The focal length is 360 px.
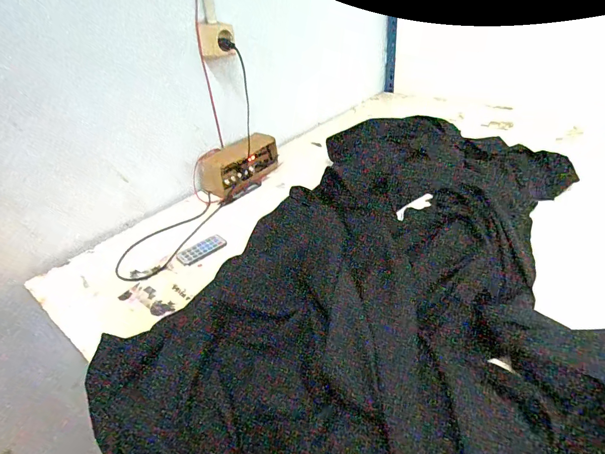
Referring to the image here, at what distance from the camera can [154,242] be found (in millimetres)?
660

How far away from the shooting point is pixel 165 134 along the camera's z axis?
710mm

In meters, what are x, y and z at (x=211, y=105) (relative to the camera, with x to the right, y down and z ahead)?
(-0.192, -0.257, 0.770)

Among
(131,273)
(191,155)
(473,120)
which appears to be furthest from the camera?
(473,120)

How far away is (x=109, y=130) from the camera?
1.977 feet

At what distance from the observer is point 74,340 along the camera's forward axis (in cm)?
51.2

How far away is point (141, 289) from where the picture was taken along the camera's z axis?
1.885ft

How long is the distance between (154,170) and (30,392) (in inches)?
21.38

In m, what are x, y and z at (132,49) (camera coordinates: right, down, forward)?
(-0.271, -0.282, 0.577)

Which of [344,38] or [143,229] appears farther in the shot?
[344,38]

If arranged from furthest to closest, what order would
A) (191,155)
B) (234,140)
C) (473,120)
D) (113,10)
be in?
(473,120)
(234,140)
(191,155)
(113,10)

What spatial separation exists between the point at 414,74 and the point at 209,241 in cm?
95.6

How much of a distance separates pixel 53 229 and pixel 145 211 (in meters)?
0.186

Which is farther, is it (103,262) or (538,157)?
(538,157)

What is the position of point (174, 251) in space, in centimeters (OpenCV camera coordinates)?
(-22.5, 4.2, 64.0)

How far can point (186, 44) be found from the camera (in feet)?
2.199

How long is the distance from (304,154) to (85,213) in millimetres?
497

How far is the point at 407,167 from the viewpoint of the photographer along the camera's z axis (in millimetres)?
660

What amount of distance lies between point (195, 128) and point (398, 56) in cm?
78.9

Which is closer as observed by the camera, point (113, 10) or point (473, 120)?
point (113, 10)

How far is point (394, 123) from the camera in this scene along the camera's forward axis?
797 mm

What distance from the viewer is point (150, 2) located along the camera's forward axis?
1.881 feet

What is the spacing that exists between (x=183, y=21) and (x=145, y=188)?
32.0 centimetres
